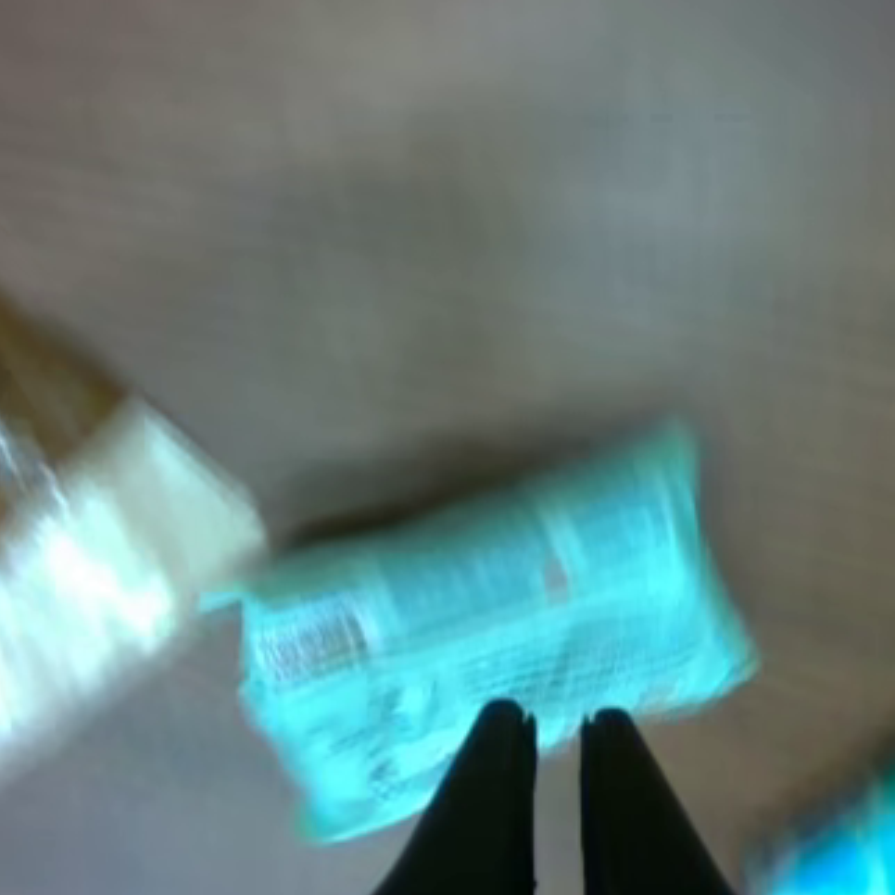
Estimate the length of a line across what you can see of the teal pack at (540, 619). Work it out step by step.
True size ≈ 12.2 cm
Edge pixels: (255, 720), (709, 561)
Apparent size = sqrt((709 - 255)^2 + (720 - 561)^2) = 481 px
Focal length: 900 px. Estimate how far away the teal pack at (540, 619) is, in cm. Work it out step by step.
Distance from the camera = focal length * true size / apparent size = 900 * 12.2 / 481 = 22.8 cm
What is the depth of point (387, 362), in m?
0.234
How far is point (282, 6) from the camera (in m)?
0.214
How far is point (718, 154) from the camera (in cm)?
23.2
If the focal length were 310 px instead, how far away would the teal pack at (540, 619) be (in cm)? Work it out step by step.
Distance from the camera = focal length * true size / apparent size = 310 * 12.2 / 481 = 7.9 cm
